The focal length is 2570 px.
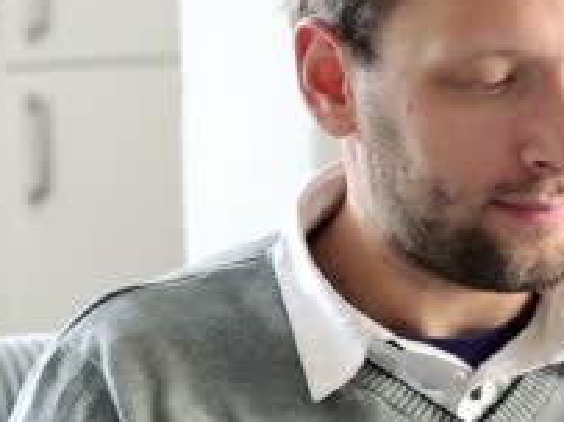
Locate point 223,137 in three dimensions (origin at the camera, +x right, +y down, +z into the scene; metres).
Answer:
(-0.06, -0.07, 2.60)

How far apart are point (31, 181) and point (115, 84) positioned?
207mm

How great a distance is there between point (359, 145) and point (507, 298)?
0.45 ft

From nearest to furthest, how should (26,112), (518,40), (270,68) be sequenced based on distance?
(518,40) < (270,68) < (26,112)

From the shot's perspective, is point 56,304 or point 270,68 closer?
point 270,68

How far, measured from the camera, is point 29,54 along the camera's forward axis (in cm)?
372

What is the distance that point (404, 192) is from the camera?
5.08 feet

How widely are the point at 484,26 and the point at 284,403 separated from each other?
0.26 m

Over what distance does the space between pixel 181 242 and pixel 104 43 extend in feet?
1.12

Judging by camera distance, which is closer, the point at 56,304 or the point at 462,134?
the point at 462,134

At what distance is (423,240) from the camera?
5.07 ft

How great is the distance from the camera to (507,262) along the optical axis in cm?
153

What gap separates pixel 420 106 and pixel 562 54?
0.09 meters

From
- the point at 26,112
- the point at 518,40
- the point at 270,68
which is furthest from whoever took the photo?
the point at 26,112

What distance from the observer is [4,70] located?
12.1ft

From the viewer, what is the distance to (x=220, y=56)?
2.61 meters

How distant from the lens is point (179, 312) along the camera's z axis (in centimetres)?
159

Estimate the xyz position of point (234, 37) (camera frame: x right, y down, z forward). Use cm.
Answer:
(-5, -17, 259)

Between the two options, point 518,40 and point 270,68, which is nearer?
point 518,40

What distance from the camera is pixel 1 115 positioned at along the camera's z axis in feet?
12.2

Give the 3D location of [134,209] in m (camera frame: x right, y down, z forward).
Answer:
(-0.22, 0.00, 3.89)

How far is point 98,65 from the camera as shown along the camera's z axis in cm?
381

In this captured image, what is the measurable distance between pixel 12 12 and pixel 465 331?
2.17 metres
